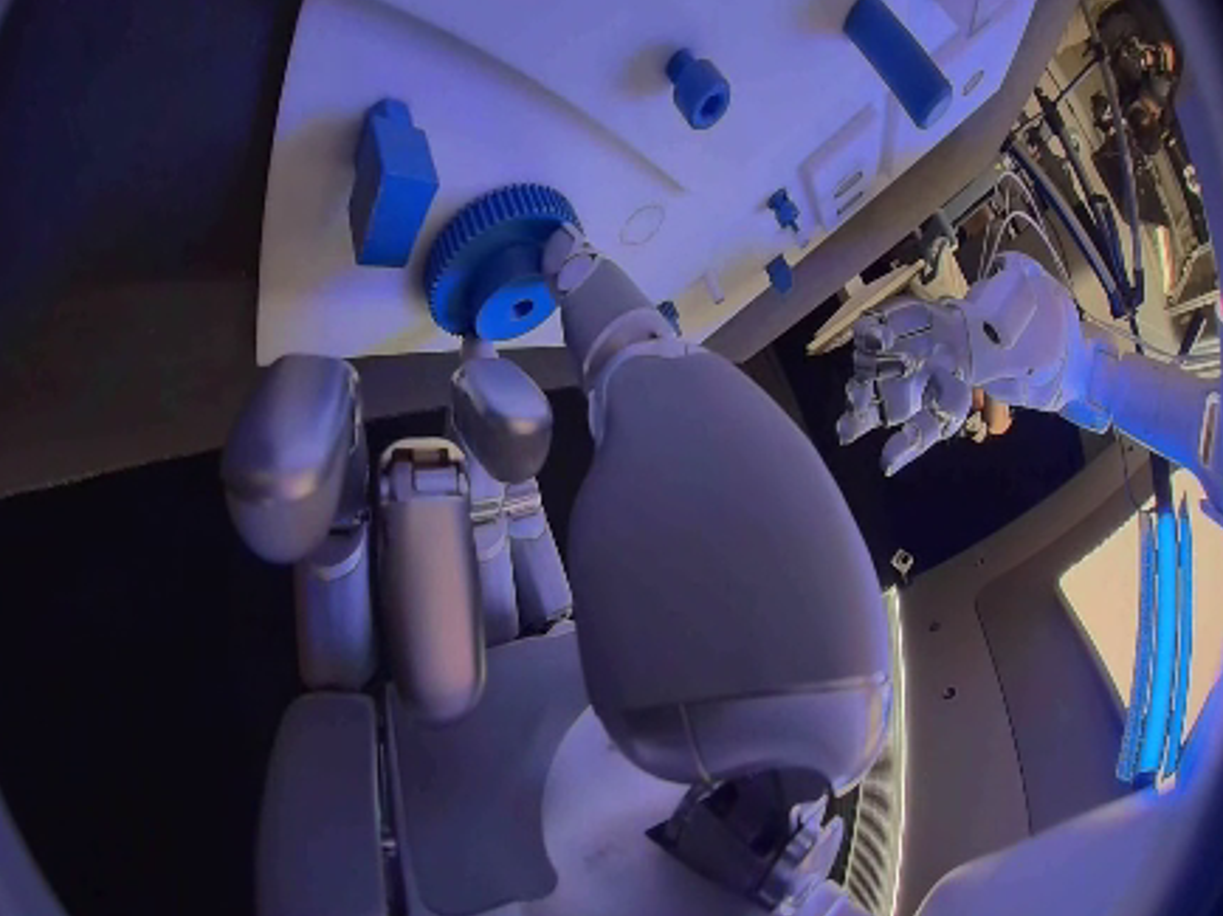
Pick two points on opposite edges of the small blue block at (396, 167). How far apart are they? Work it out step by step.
True size ≈ 3.0 cm
Edges: (386, 267), (404, 104)
Size in the image = √((404 − 386)² + (267 − 104)²) = 164 px
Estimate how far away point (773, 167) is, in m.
0.16
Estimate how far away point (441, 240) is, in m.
0.11
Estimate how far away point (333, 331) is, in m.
0.12
